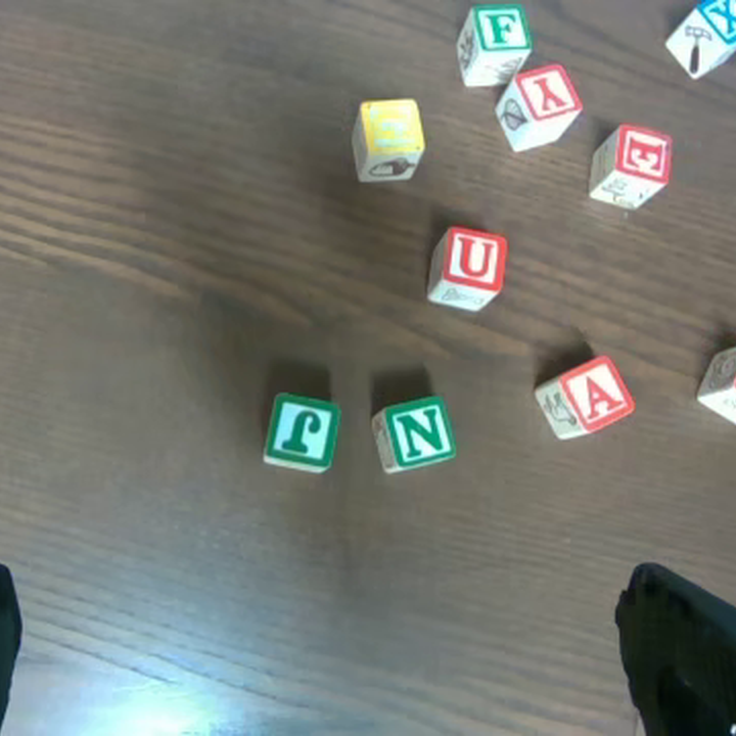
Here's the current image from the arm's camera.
I'd like to know the width of the yellow-topped cube. Answer in a sentence.
Answer: The width across the yellow-topped cube works out to 3.6cm.
